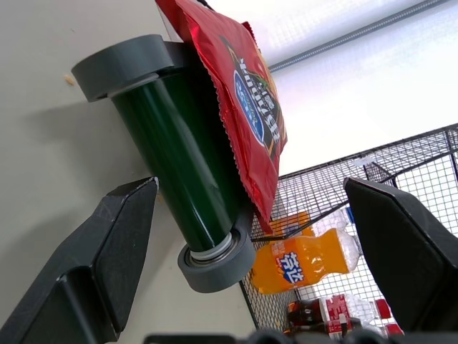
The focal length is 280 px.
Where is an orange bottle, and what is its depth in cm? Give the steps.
Position in the image: (296, 261)
Opposite edges: (299, 236), (310, 285)
Apparent span = sqrt((310 - 299)**2 + (285 - 236)**2) = 50 px
True span ~ 5.9 cm
Distance from the camera = focal length * true span / apparent span = 280 * 5.9 / 50 = 33.0 cm
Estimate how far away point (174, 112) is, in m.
0.126
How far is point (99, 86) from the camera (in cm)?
11.5
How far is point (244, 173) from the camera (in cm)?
14.4
